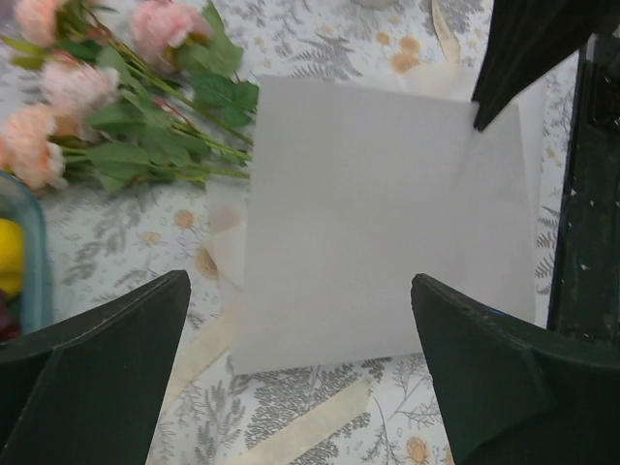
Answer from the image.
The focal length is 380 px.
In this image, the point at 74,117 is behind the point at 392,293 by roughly seventy-six millimetres.
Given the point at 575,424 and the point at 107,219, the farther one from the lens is the point at 107,219.
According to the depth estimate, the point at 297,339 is two hundred seventy-seven millimetres from the camera.
